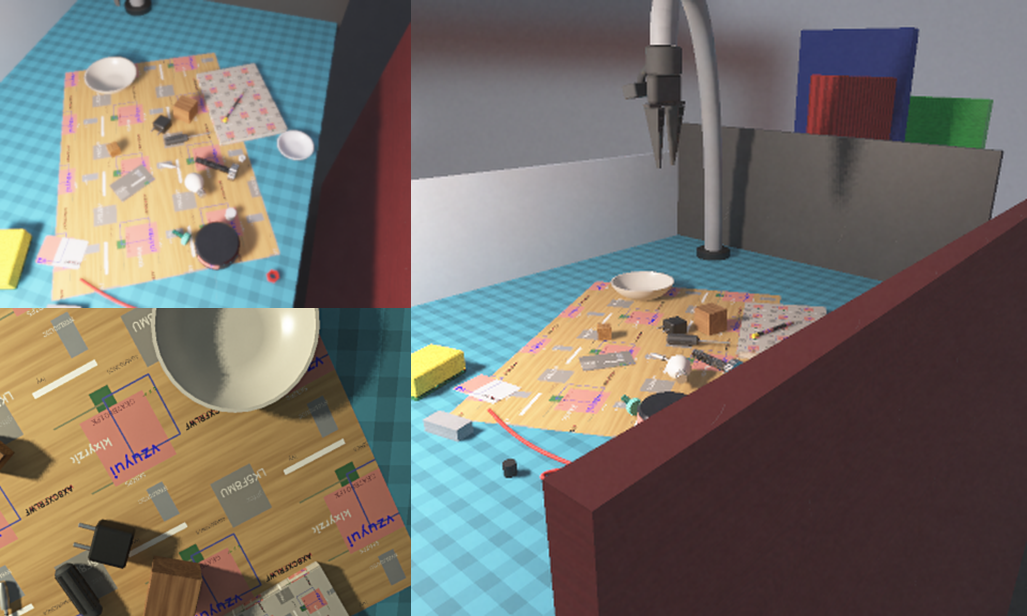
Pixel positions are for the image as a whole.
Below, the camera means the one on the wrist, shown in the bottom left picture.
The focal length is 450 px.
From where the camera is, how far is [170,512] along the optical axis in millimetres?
413

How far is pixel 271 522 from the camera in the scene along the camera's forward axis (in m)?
0.42

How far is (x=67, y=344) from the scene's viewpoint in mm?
389

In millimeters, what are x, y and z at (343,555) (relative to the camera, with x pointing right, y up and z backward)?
(133, -91, -431)

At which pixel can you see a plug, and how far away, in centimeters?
(108, 542), 38.6 centimeters

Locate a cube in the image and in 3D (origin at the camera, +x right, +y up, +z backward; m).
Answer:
(172, 592), at (-0.028, -0.111, -0.377)

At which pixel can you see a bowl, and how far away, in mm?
(234, 323), 393 mm

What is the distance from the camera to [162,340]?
1.214 feet

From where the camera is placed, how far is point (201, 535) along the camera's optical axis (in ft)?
1.37

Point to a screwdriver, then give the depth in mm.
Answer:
(83, 598), 397 mm

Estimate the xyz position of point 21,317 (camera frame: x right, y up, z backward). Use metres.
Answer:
(-0.154, 0.121, -0.384)

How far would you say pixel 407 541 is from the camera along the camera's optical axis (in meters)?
0.43

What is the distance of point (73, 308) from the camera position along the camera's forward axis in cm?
38.6

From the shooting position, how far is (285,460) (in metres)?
0.41
